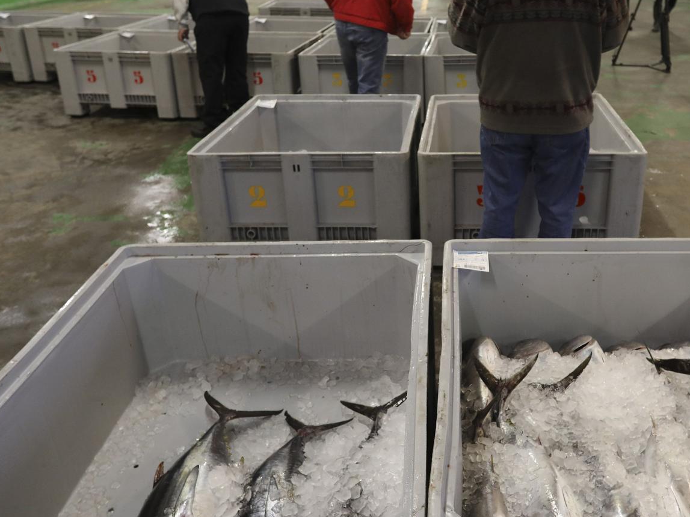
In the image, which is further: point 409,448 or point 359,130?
point 359,130

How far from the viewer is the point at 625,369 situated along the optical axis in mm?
1930

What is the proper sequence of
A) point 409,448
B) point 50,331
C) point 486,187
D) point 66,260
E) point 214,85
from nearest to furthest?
point 409,448 < point 50,331 < point 486,187 < point 66,260 < point 214,85

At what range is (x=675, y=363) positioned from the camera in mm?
1886

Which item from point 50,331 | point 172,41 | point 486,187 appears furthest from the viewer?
point 172,41

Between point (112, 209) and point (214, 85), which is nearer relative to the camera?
point (112, 209)

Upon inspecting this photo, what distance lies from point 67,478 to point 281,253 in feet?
2.92

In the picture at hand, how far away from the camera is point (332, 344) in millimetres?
2330

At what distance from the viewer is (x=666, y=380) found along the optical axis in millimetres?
1893

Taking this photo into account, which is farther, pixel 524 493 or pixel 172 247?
pixel 172 247

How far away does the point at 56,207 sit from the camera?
15.4 ft

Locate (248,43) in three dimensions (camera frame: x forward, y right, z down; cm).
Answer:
(674, -94, -217)

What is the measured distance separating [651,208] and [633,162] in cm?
141

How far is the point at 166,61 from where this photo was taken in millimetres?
6091

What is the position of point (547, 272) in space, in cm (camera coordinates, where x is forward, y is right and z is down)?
(208, 67, 4)

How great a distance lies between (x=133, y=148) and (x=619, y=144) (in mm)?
4087

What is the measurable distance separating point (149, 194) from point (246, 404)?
9.55 feet

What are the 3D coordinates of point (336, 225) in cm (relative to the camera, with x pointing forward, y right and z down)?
(329, -3, -16)

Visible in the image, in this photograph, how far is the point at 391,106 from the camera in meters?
3.99

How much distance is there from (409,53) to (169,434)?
452 centimetres

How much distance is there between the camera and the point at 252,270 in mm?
2224

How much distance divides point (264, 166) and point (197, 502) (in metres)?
1.76

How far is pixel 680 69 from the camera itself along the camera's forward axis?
300 inches
